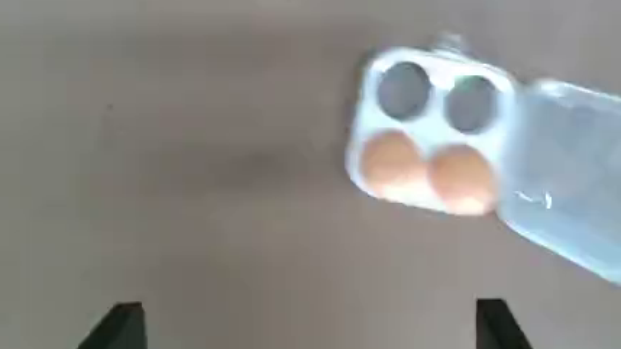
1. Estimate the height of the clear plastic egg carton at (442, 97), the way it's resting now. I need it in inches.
1.1 inches.
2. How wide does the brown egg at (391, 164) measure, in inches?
1.6 inches.
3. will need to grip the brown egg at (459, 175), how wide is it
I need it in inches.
1.6 inches.
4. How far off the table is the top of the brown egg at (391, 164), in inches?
1.7 inches.
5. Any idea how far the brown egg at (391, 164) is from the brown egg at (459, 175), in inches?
1.8 inches.
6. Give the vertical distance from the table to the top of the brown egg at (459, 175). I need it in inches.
1.8 inches.
